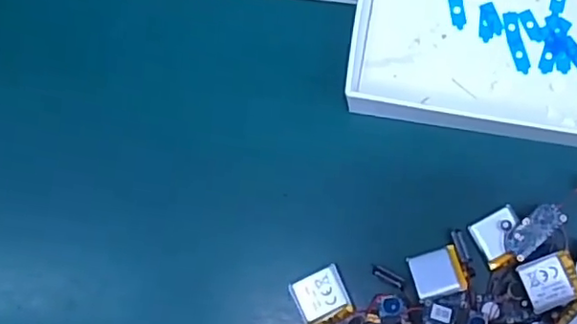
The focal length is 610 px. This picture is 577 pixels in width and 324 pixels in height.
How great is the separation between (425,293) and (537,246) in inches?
2.06

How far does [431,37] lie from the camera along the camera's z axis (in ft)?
0.920

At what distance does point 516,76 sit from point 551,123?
2.7cm

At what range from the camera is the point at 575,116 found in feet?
0.860

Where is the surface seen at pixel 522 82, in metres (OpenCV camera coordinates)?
(0.108, -0.037, 0.269)

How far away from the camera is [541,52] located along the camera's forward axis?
10.67 inches

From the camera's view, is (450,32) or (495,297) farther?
(450,32)

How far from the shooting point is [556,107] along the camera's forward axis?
0.866ft

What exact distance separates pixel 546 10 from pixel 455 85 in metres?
0.057

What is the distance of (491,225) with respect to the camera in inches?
10.03

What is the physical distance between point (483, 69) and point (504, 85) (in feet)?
0.041

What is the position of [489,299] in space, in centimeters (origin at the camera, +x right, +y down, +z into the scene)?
(8.6, 5.9, 24.9)

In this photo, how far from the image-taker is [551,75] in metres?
0.268

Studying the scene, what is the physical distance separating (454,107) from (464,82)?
13mm

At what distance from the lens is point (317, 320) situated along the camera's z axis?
0.258m

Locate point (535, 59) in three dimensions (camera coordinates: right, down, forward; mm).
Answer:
(115, -48, 270)

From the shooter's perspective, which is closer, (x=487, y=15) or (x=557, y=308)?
(x=557, y=308)

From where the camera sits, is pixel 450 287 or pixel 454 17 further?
pixel 454 17

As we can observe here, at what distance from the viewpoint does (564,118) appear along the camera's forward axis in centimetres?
26.3

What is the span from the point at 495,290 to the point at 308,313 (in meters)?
0.081

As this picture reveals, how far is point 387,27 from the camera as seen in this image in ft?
0.933
